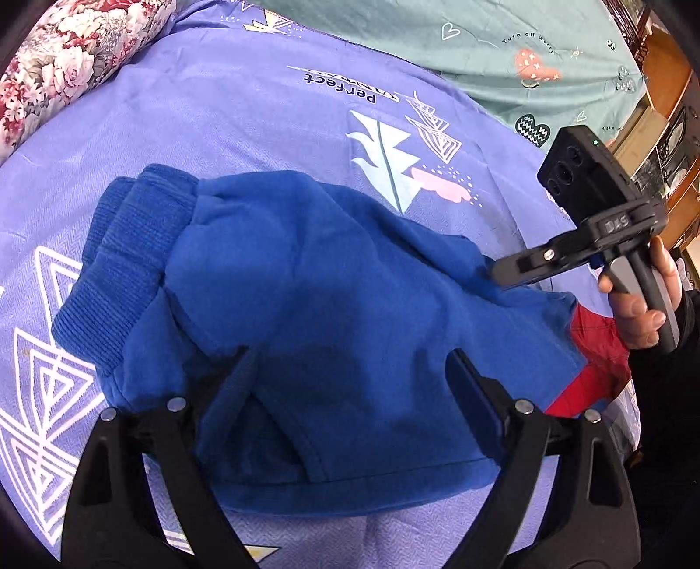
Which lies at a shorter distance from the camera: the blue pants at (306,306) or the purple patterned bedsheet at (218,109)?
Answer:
The blue pants is nearer.
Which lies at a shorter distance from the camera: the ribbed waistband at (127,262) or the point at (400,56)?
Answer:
The ribbed waistband at (127,262) is nearer.
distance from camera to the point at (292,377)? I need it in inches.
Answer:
About 4.1 inches.
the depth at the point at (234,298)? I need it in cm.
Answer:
Roughly 10.3 centimeters from the viewpoint.
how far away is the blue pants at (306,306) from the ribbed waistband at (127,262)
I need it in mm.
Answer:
Around 80 millimeters, point to point.
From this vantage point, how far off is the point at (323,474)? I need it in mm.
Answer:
Estimated at 84 millimeters.
